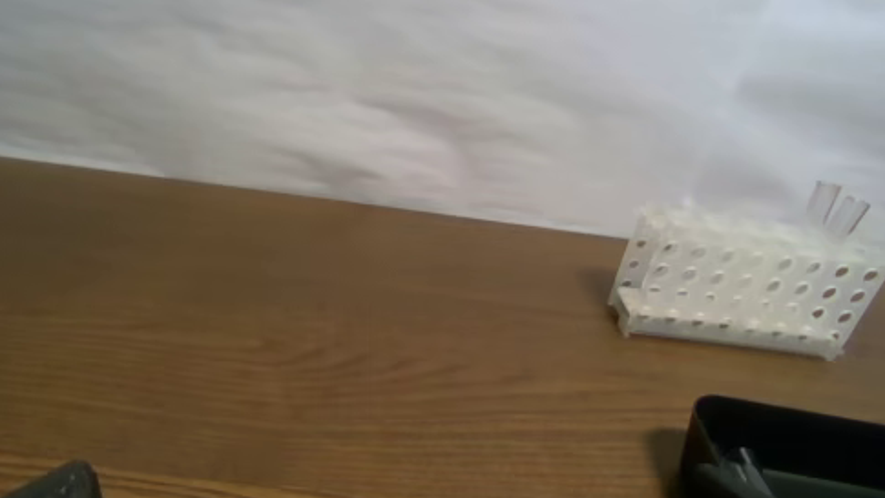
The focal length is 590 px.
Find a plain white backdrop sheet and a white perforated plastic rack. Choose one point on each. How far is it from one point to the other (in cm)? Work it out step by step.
Plain white backdrop sheet: at (530, 88), depth ≈ 57.9 cm
White perforated plastic rack: at (732, 281), depth ≈ 45.1 cm
Offset across the image ≈ 22.7 cm
Depth offset = 57.9 − 45.1 = 12.8 cm
Distance = √(offset across the image² + depth offset²) = √(22.7² + 12.8²) = 26.1 cm
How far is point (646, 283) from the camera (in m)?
0.457
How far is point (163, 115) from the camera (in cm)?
61.7
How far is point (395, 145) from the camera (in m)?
0.616
